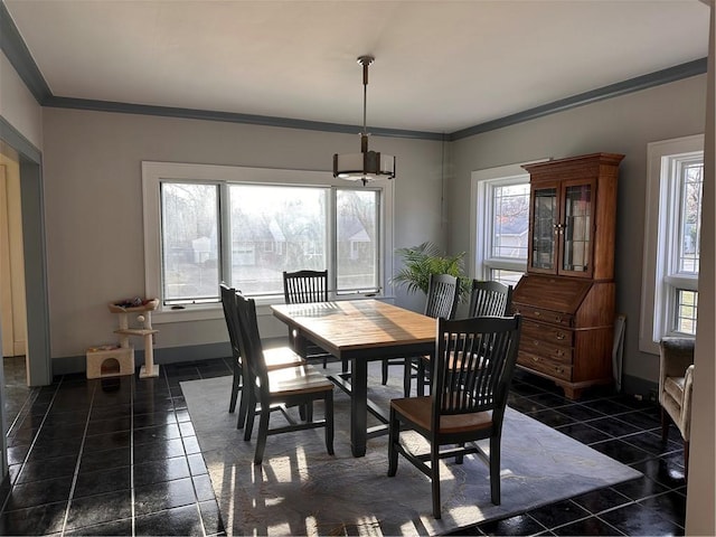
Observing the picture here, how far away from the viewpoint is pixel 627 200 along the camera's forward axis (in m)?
4.16

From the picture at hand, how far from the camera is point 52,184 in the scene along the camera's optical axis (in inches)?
179

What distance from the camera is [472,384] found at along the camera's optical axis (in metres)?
2.39

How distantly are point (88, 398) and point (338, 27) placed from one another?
3416 mm

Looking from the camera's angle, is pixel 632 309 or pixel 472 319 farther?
pixel 632 309

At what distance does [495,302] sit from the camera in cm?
353

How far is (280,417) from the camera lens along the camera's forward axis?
3.65 m

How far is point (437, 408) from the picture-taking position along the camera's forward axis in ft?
7.70

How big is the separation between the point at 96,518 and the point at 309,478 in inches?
41.3

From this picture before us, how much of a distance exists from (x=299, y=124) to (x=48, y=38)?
2.66 meters

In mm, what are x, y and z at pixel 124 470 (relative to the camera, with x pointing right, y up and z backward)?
(-1337, -1158, -2844)

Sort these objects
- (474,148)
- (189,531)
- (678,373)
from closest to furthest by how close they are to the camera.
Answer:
(189,531), (678,373), (474,148)

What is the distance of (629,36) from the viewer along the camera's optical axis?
10.1ft

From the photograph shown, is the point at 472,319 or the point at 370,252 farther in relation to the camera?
the point at 370,252

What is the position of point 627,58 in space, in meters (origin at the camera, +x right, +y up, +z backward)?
(1.89, 1.48, -3.49)

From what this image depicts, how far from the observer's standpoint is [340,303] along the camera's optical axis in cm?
437

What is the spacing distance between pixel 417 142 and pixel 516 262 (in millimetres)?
1909

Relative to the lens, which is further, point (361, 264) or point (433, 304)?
point (361, 264)

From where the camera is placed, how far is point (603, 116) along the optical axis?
4309mm

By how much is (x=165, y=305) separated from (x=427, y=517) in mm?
3646

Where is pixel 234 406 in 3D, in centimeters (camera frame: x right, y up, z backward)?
(-93, -103, -371)

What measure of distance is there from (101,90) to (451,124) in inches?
140

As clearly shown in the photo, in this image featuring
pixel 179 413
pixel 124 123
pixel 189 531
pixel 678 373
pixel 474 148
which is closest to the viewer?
pixel 189 531
